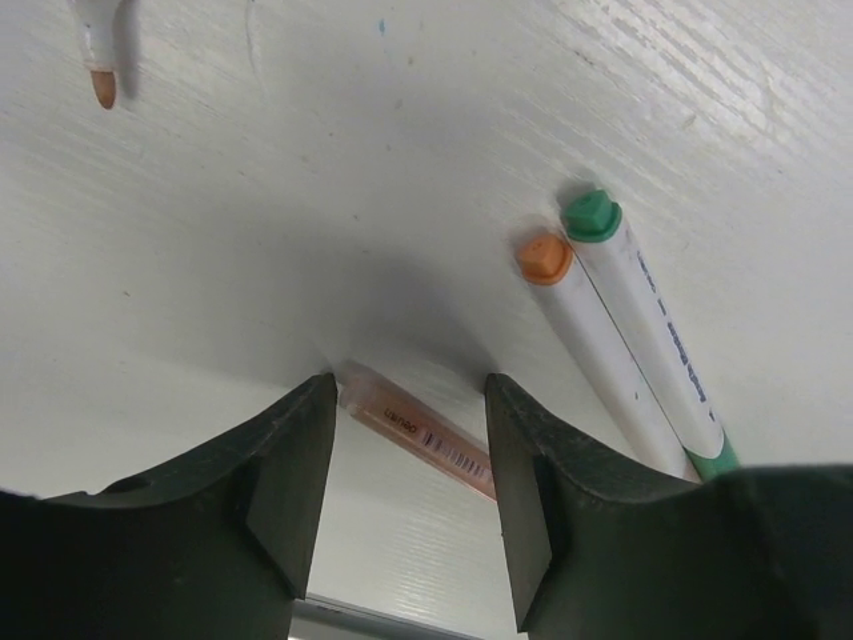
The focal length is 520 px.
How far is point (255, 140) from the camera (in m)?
0.110
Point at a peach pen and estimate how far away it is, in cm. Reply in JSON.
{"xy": [424, 438], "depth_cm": 15.5}
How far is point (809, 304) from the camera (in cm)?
13.6
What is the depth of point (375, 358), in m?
0.144
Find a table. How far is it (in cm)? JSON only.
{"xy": [400, 160], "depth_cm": 11.3}
